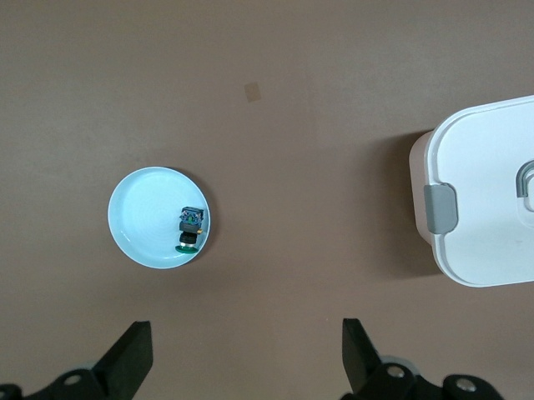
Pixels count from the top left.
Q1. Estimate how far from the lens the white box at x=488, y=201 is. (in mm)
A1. 404 mm.

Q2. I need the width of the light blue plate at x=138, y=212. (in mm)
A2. 186 mm.

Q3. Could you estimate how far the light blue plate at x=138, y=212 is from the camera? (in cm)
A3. 58.7 cm.

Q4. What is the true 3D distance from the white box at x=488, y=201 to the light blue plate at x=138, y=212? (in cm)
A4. 54.7 cm.

